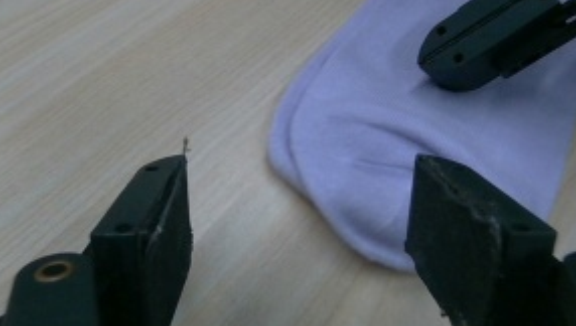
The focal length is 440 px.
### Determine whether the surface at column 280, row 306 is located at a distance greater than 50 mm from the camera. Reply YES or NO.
YES

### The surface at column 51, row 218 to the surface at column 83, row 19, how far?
7.8 cm or so.

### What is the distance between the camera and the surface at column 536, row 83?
The surface at column 536, row 83 sits about 16.3 cm away.

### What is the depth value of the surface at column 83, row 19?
Depth: 15.5 cm.

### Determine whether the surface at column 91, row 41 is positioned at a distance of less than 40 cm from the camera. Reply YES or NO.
YES

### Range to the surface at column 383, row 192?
The surface at column 383, row 192 sits about 11.6 cm away.

